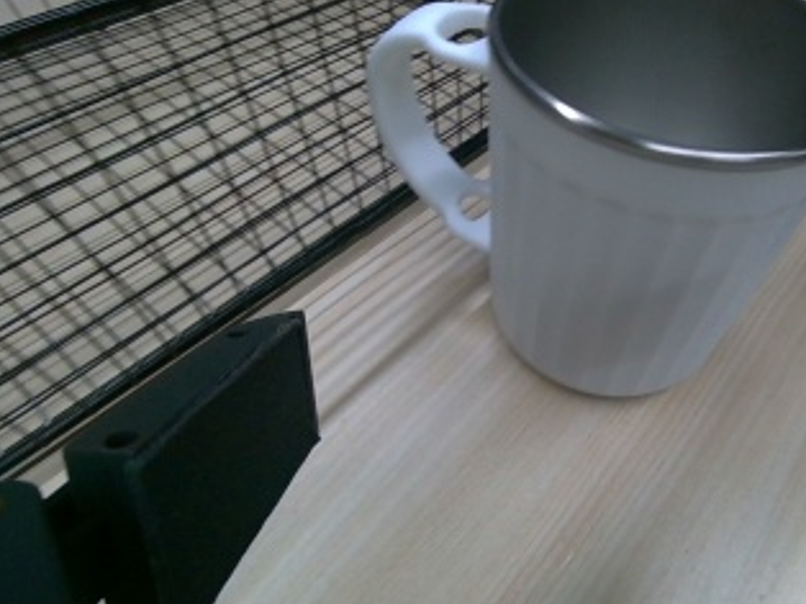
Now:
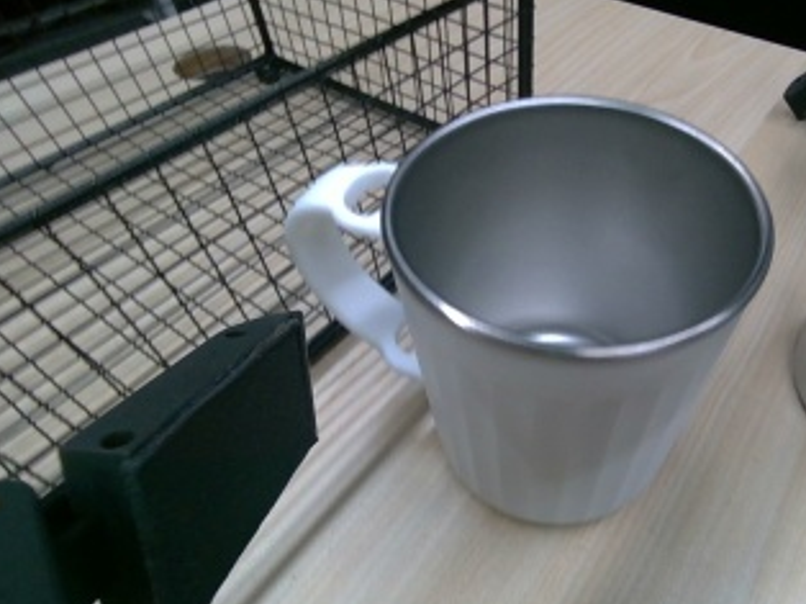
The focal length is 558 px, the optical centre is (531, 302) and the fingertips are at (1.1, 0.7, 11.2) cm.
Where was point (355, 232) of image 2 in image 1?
[450, 61]
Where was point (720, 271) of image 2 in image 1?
out of view
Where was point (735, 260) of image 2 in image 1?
out of view
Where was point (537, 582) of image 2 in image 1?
[582, 447]
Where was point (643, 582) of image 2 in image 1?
[686, 457]
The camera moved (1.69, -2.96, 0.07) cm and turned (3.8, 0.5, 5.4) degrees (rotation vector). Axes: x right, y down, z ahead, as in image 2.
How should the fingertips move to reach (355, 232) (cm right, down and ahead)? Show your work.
In image 1: (450, 61)
Lens distortion: small
Without the rotation = (450, 61) rotated by (-3.8, -0.5, -5.4) degrees = (427, 112)
Disparity in y = 112 - 232 = -120 px
Pixels from centre = 112 - 302 = -190 px
Depth = (focal length * move down - pixels from centre * move ahead) / disparity = (558 * (-2.96) - (-190) * 0.07) / (-120) = (-1651.68 - (-13.3)) / (-120) = -1638.38 / (-120) = 13.7 cm
Right of the camera = (x - centre x) * depth / focal length = (355 - 531) * 13.7 / 558 = -4.3 cm
Down from the camera = (y - centre y) * depth / focal length = (232 - 302) * 13.7 / 558 = -1.7 cm
Offset = (right, down, depth) - fingertips = (-4.3, -1.7, 13.7) - (1.1, 0.7, 11.2) = (-5.4, -2.4, 2.5) cm
Between the fingers? no
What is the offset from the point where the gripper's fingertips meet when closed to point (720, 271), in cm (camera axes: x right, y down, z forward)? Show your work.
In image 1: out of view, so can't triangulate
Depth: about 14.3 cm
Right of the camera = (x - centre x) * depth / focal length = (720 - 531) * 14.3 / 558 = 4.8 cm
Down from the camera = (y - centre y) * depth / focal length = (271 - 302) * 14.3 / 558 = -0.8 cm
Offset = (right, down, depth) - fingertips = (4.8, -0.8, 14.3) - (1.1, 0.7, 11.2) = (3.7, -1.5, 3.1) cm
Between the fingers? no
